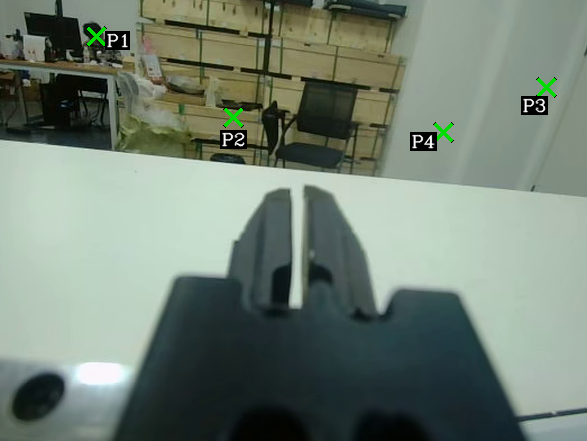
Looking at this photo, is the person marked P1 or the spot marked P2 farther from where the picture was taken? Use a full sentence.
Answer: Comparing the person marked P1 with the spot marked P2, the object at greater depth is the person marked P1.
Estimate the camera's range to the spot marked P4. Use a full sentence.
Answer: Seen from the camera, the spot marked P4 lies at a depth of 2.8 m.
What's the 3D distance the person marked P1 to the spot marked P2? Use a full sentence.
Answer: The vector from the person marked P1 to the spot marked P2 has a length of 1.6 m.
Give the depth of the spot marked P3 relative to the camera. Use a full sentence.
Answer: The distance from the camera to the spot marked P3 is 2.6 m.
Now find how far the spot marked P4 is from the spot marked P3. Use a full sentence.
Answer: Between the spot marked P3 and the spot marked P4, the distance is 0.8 m.
